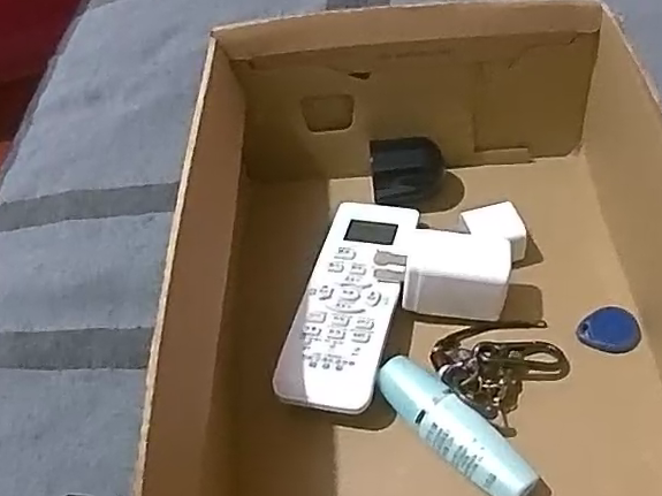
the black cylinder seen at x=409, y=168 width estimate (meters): 0.041
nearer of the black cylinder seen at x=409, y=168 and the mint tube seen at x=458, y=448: mint tube
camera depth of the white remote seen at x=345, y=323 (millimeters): 344
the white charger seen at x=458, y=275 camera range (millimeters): 337
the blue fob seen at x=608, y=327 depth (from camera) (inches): 14.1
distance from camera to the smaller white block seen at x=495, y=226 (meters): 0.374
